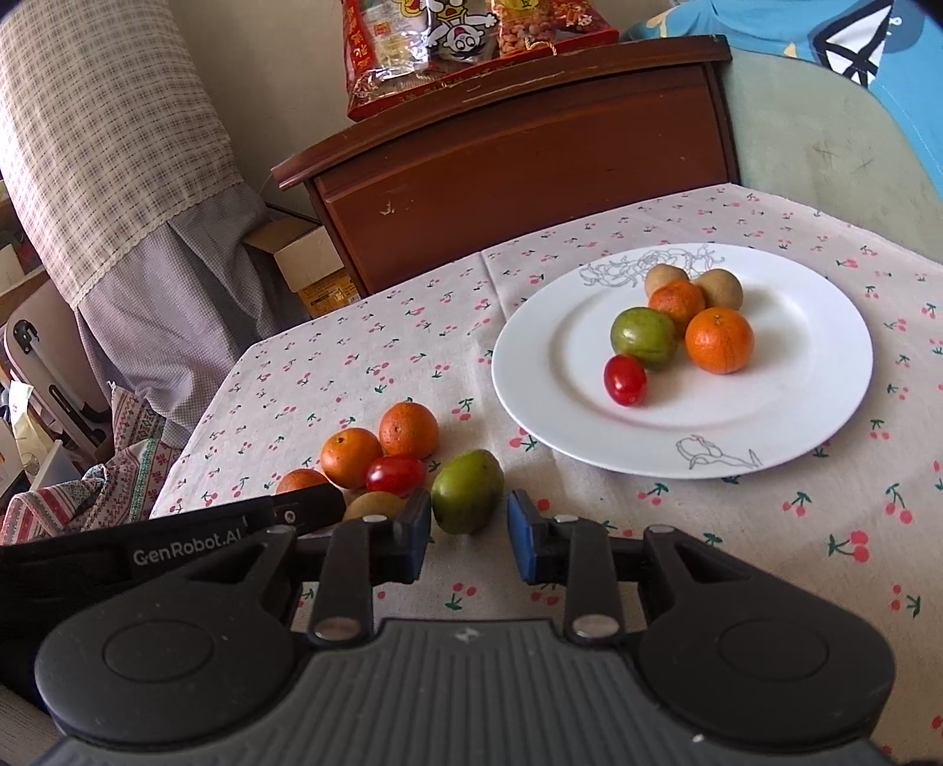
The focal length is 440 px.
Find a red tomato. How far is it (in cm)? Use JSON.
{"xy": [396, 475], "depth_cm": 19.0}
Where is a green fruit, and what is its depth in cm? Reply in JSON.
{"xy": [467, 491], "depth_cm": 14.3}
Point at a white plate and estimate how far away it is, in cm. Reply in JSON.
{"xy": [813, 407], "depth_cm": 13.3}
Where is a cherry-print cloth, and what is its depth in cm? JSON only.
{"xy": [365, 365], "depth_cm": 31.6}
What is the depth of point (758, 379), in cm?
16.4
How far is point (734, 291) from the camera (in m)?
0.191
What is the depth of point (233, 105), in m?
0.639
